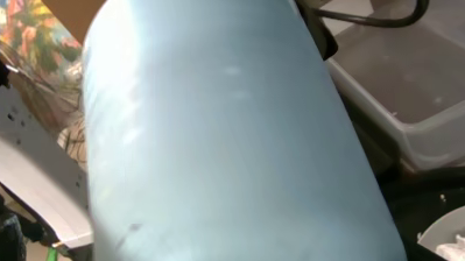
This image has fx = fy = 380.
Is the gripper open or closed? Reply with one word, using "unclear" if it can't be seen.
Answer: Unclear
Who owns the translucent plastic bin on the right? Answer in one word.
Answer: Unknown
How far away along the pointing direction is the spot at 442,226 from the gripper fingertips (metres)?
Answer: Approx. 0.22 m
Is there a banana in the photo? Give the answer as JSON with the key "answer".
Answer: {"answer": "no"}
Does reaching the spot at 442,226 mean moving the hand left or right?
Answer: Right
